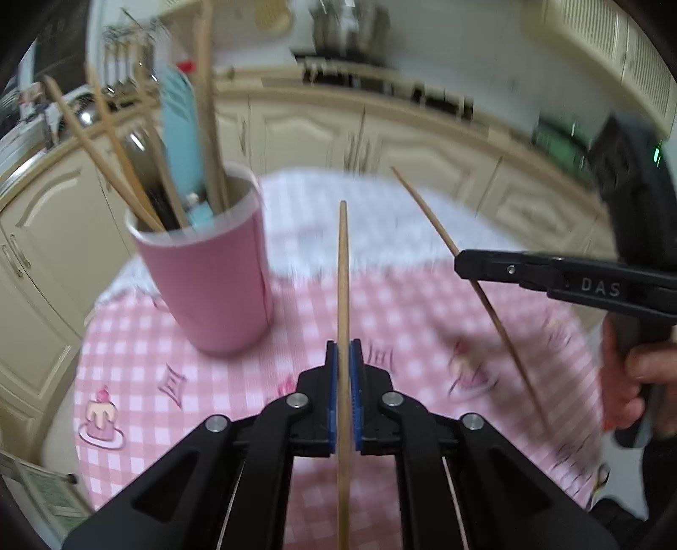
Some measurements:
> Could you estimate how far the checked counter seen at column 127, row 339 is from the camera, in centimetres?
16.3 centimetres
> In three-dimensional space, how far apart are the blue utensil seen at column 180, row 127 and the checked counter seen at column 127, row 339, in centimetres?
17.3 centimetres
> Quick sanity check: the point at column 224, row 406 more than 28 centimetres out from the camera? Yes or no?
no
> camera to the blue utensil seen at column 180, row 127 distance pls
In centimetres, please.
11.6 centimetres
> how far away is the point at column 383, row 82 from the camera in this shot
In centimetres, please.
62.6 centimetres
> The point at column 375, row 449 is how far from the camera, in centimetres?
6.6 centimetres
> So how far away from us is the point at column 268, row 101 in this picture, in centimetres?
66.8 centimetres
